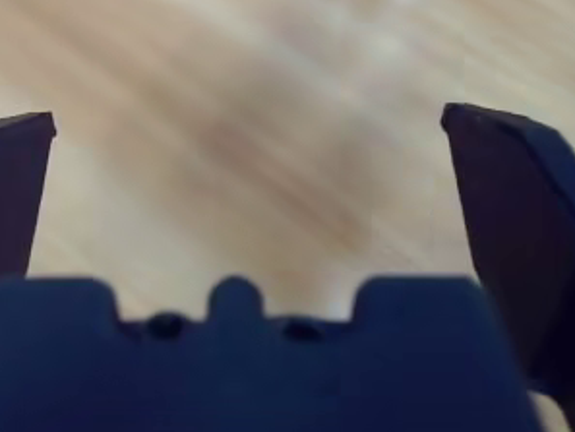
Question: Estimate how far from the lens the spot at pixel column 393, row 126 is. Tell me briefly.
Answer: Looks like 236 mm.

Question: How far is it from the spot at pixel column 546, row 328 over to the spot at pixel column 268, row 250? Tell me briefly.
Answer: roughly 155 mm

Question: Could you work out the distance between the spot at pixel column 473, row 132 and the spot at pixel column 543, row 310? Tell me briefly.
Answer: Roughly 37 mm.

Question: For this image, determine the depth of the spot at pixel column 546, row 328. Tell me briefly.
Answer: Roughly 85 mm.

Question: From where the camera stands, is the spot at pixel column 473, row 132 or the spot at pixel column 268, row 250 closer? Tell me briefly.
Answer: It's the spot at pixel column 473, row 132.

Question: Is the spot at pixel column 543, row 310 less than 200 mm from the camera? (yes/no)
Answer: Yes

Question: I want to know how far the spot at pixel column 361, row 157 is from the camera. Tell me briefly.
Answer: 235 mm from the camera.

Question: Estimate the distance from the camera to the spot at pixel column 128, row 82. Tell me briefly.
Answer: Estimated at 238 mm.

